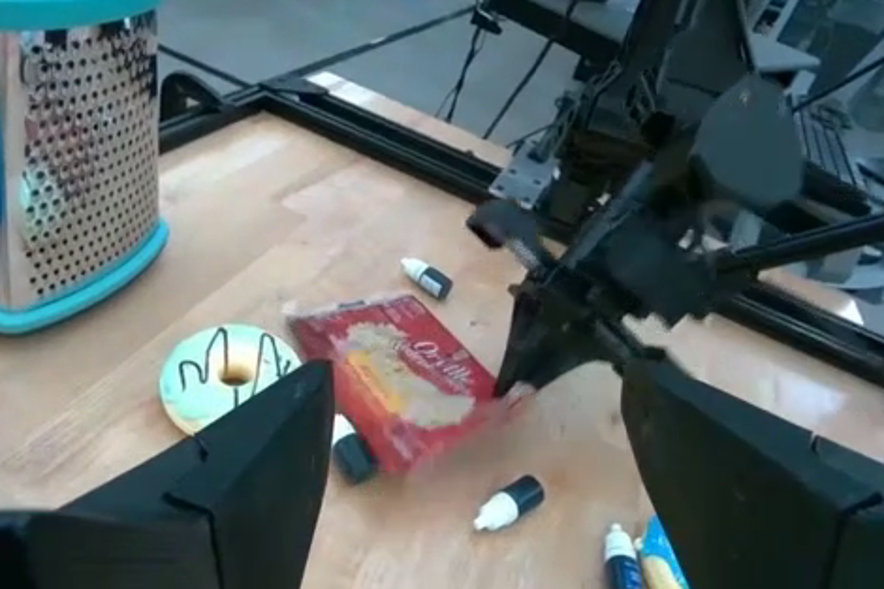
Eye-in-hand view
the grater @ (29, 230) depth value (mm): 330
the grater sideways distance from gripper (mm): left: 225
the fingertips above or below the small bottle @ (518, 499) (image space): above
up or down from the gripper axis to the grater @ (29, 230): down
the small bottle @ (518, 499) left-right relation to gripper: right
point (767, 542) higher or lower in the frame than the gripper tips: lower
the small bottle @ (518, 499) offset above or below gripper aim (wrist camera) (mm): down: 192
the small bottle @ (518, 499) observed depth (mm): 359
